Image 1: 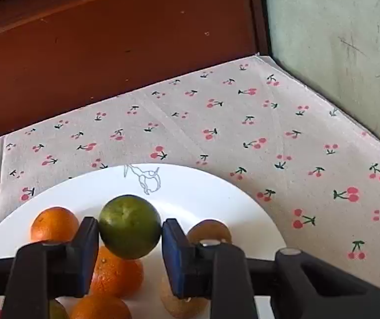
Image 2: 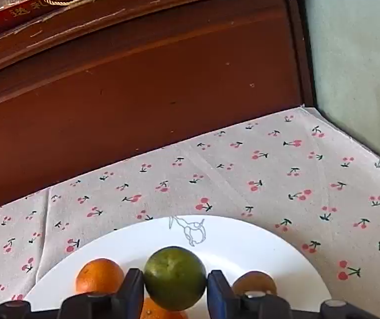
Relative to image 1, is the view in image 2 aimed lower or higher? Higher.
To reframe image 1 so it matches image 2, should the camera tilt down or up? Up.
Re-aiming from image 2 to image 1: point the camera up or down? Down.
